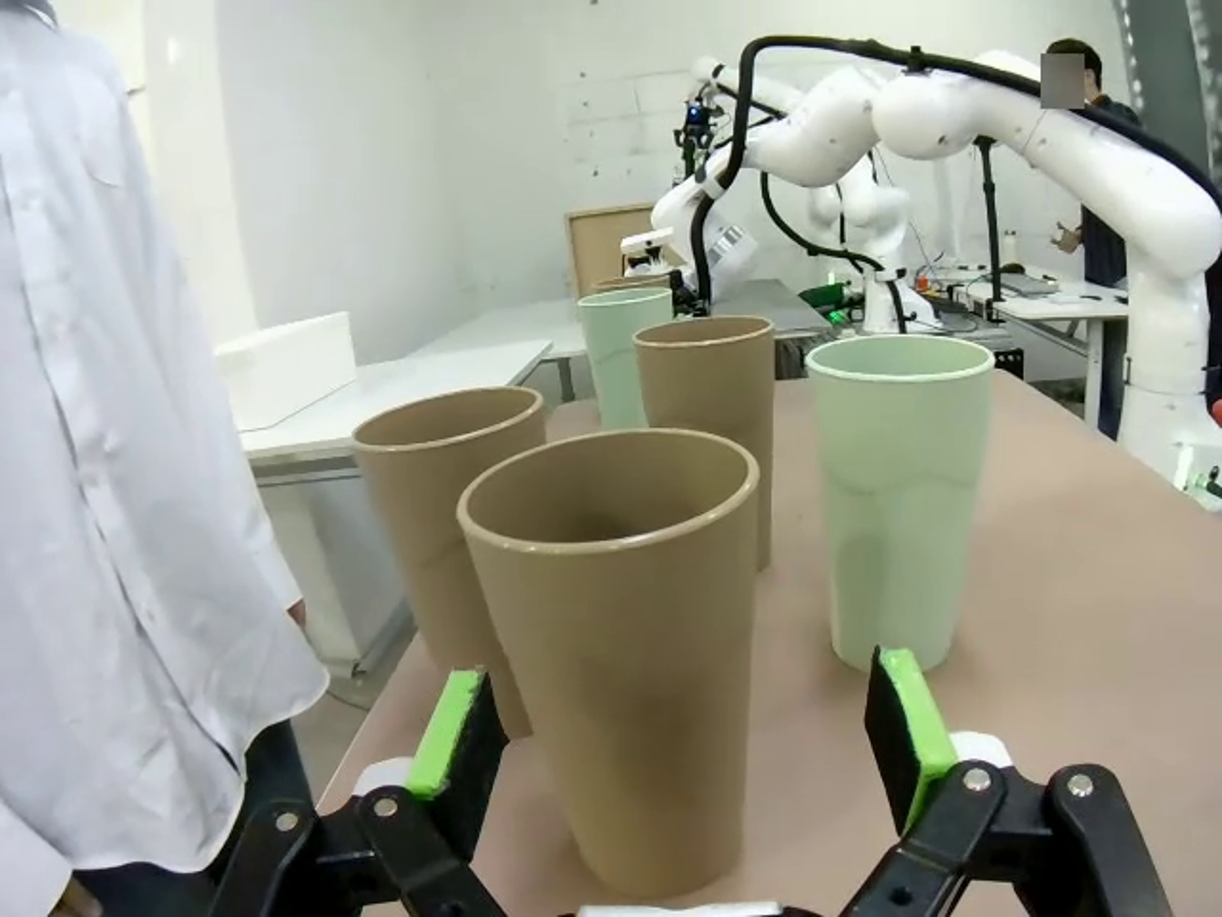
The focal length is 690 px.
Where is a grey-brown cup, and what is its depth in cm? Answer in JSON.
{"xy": [652, 644], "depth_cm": 17.3}
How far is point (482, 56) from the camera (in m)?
2.979
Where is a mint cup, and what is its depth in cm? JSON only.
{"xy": [902, 400], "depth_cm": 26.1}
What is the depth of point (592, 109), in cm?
312.4
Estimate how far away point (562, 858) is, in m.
0.253
